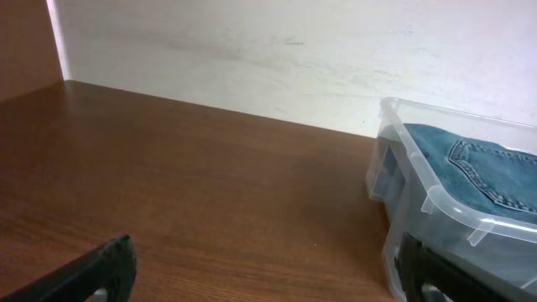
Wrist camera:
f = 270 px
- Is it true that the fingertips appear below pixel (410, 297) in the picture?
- No.
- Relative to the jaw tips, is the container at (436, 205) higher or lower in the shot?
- In the shot, the container at (436, 205) appears higher than the jaw tips.
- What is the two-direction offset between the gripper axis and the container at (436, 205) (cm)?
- The gripper should go 13.0 centimeters to the right and 5.8 centimeters down.
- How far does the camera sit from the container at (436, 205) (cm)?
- Depth: 21.0 centimeters.
